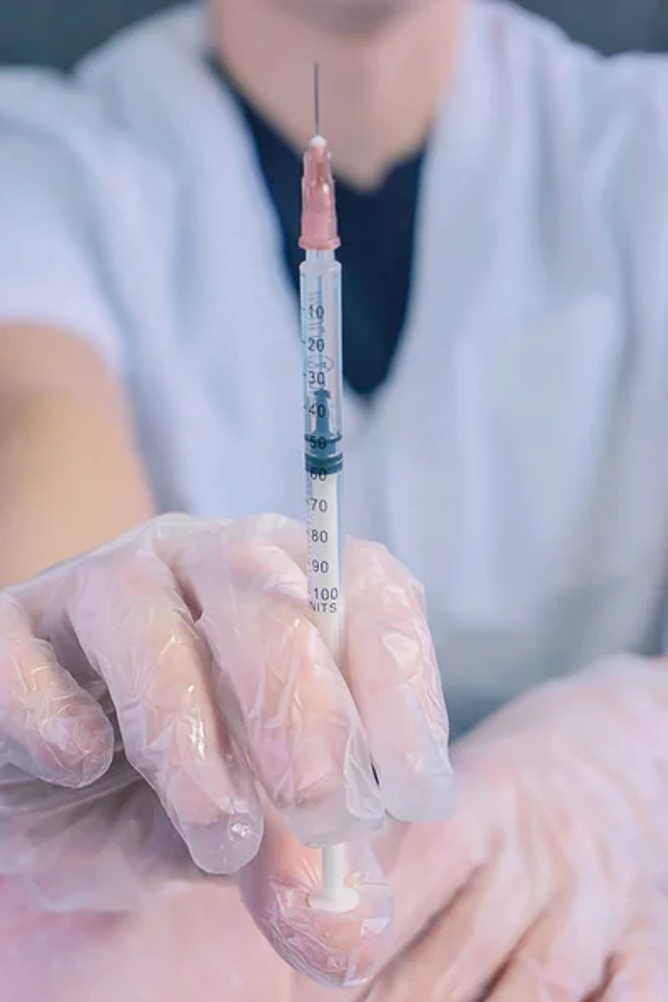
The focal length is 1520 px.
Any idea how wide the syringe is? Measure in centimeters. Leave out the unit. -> 0.6
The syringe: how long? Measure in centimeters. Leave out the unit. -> 14.0
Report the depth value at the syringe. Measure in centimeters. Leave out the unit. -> 27.3
